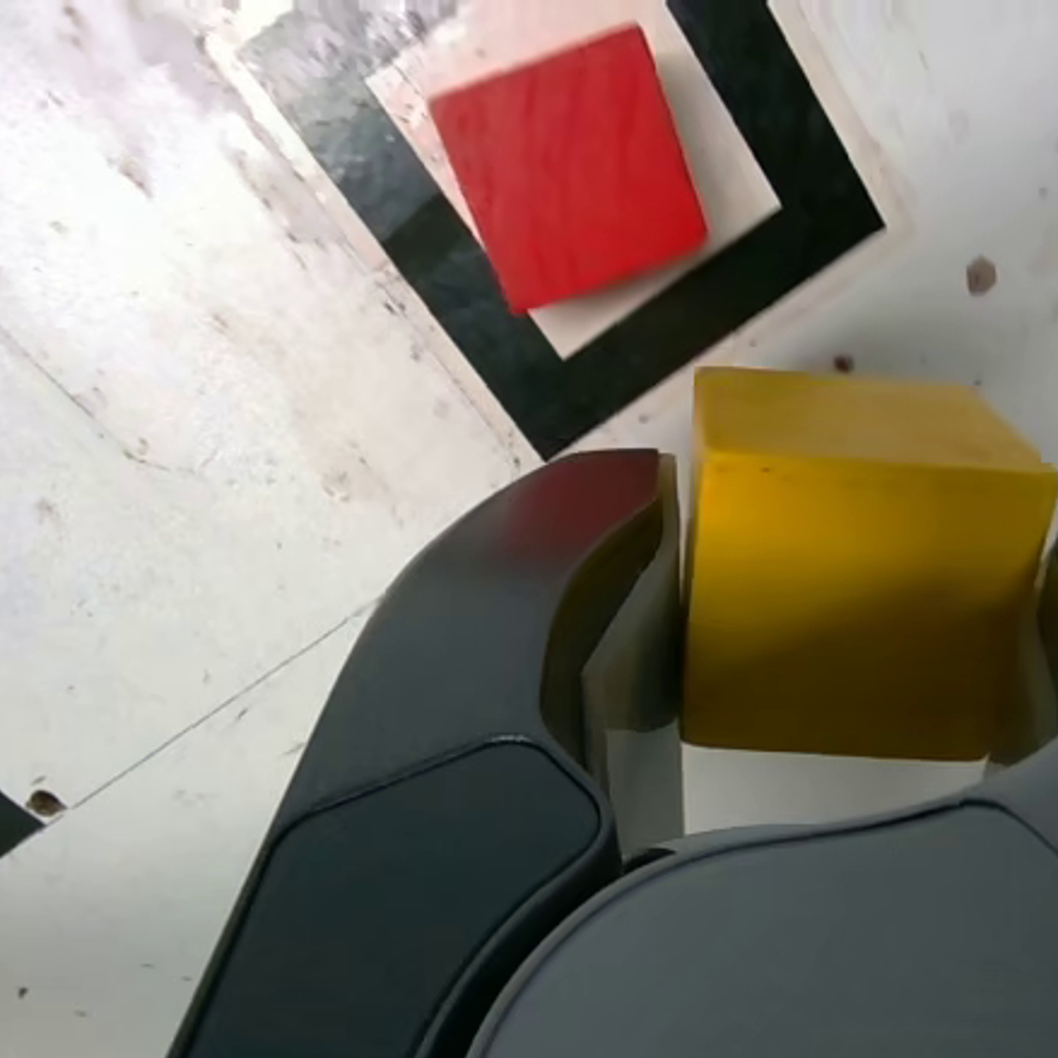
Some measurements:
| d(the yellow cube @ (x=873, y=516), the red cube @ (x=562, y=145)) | 11.5 cm |
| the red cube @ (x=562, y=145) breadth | 4.1 cm |
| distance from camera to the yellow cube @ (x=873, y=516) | 9.7 cm |
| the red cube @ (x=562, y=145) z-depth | 17.6 cm |
